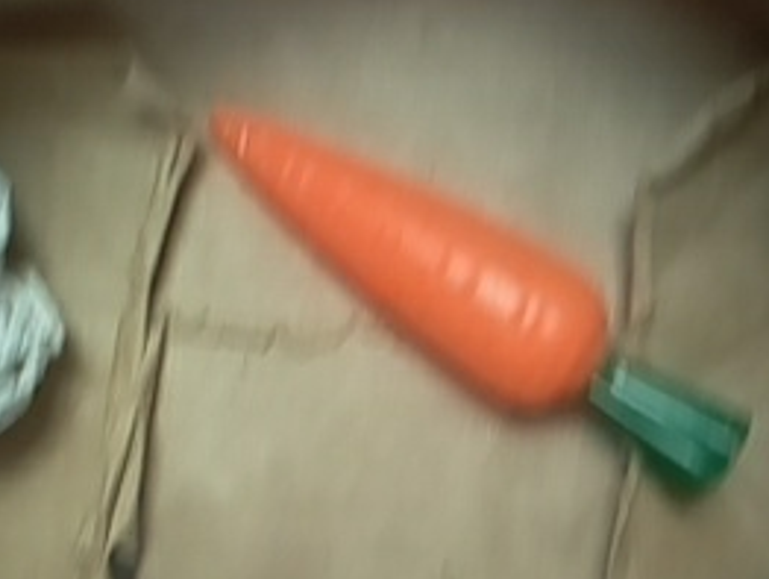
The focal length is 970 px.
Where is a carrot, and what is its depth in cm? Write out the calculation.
Position in the image: (459, 283)
Endpoints: (211, 134), (594, 370)
Apparent span = sqrt((594 - 211)**2 + (370 - 134)**2) = 450 px
True span ~ 9.5 cm
Depth = focal length * true span / apparent span = 970 * 9.5 / 450 = 20.5 cm
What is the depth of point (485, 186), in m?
0.209
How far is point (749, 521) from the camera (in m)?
0.201
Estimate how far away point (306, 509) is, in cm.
20.9
